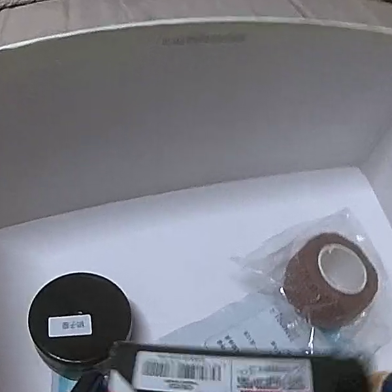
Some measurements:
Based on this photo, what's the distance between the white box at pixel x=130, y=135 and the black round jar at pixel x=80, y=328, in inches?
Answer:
3.6 in
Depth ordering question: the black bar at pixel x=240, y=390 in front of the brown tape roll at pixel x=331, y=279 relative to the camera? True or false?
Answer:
true
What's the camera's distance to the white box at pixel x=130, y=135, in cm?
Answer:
18.8 cm
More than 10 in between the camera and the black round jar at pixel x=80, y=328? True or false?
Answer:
false
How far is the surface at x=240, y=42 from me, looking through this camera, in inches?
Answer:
6.2 in
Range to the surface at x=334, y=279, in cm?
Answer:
18.5 cm
